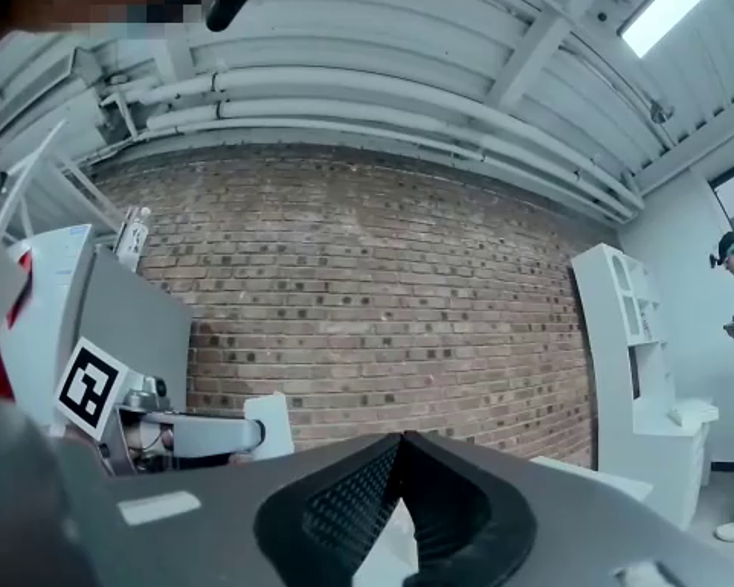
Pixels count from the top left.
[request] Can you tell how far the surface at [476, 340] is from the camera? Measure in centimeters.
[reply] 98.5 cm
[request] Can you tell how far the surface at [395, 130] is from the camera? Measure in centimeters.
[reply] 116.4 cm
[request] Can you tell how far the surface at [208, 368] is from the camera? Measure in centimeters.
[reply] 81.5 cm
